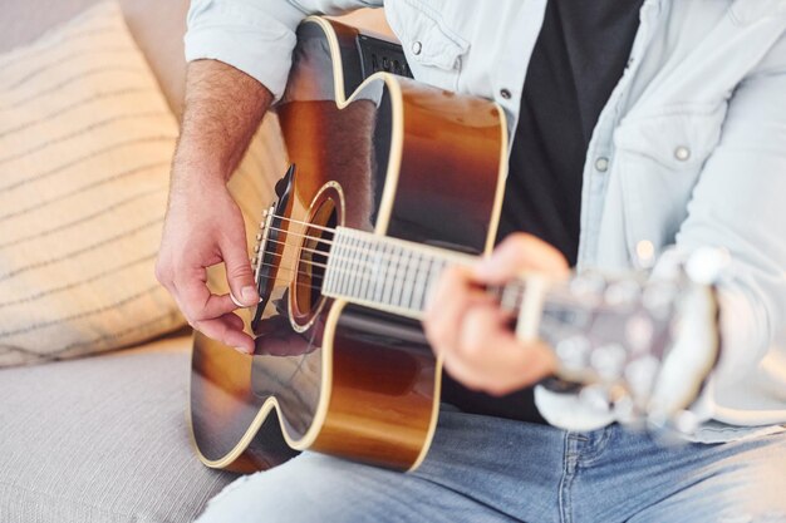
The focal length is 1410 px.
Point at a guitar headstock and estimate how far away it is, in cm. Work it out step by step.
Pixel: (634, 336)
Edges: (519, 324), (717, 336)
Apparent size = √((717 - 519)² + (336 - 324)²) = 198 px
True size ≈ 13.3 cm
Depth = focal length · true size / apparent size = 1410 · 13.3 / 198 = 94.7 cm
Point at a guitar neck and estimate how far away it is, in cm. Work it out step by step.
Pixel: (396, 272)
Edges: (328, 262), (521, 290)
Apparent size = √((521 - 328)² + (290 - 262)²) = 195 px
True size ≈ 14.9 cm
Depth = focal length · true size / apparent size = 1410 · 14.9 / 195 = 107.7 cm
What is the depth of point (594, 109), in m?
1.251
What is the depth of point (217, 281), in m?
1.513
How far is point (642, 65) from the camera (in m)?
1.222
